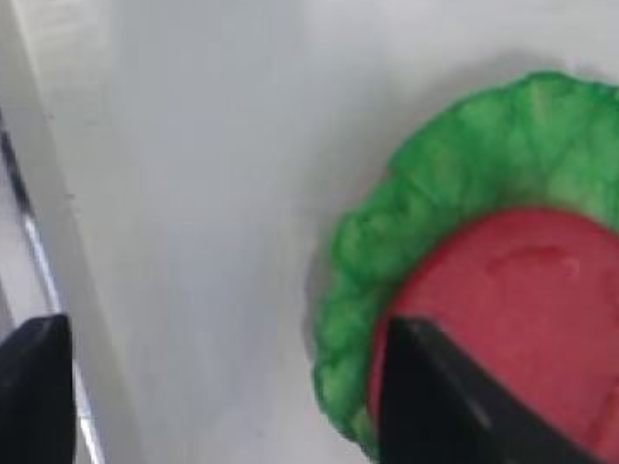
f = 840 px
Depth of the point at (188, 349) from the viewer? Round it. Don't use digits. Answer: Twenty-three centimetres.
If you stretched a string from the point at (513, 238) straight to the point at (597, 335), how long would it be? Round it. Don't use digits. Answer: Three centimetres.
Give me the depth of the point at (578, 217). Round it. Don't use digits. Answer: Twenty-one centimetres.
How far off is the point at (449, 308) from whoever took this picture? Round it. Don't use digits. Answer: Twenty centimetres.
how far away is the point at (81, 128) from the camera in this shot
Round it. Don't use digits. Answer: Twenty centimetres.
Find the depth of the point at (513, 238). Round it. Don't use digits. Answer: Twenty centimetres.
